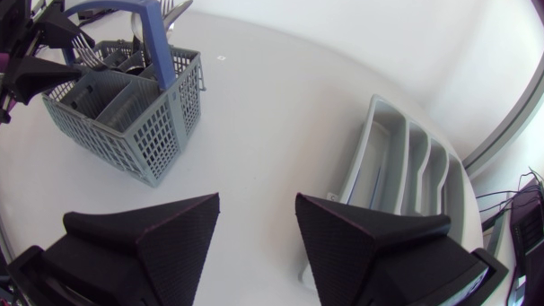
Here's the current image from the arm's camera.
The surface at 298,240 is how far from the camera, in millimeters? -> 238 mm from the camera.
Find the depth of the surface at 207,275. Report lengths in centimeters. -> Depth: 19.3 cm.
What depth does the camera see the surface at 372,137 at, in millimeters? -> 368 mm.
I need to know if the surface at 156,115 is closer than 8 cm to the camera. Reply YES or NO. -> NO
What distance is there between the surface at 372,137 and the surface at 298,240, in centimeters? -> Approximately 25.0 cm.
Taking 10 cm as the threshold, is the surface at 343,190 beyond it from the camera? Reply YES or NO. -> YES
